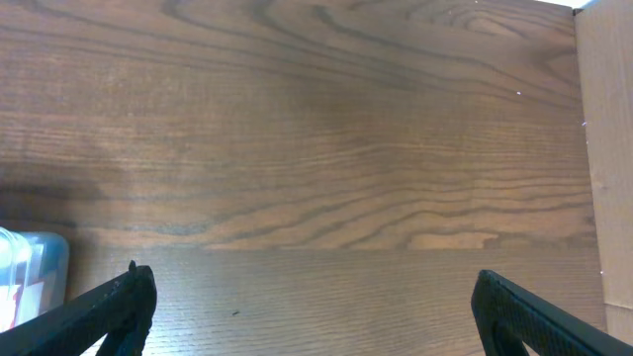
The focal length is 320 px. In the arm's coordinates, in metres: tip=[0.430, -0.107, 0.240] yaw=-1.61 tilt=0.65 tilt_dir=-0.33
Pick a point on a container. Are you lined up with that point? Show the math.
Container: pixel (34, 251)
Where the gripper would land if lowered vertically: (263, 253)
Gap right in the image ≈ -0.177 m
Gap up in the image ≈ 0.005 m
Image right, in the arm's axes = (cos(yaw), sin(yaw)) = (cos(-1.61), sin(-1.61)) = (-0.039, -0.999)
Image up, in the arm's axes = (-sin(yaw), cos(yaw)) = (0.999, -0.039)
Move = gap right × image right + gap up × image up = -0.177 × (-0.039, -0.999) + 0.005 × (0.999, -0.039) = (0.012, 0.177) m
Target = tip + move = (0.430, -0.107) + (0.012, 0.177) = (0.442, 0.070) m
Distance to move = √(0.012² + 0.177²) = 0.177 m
Lined up (within 0.02 m)? 0.177 ≥ 0.02, so no
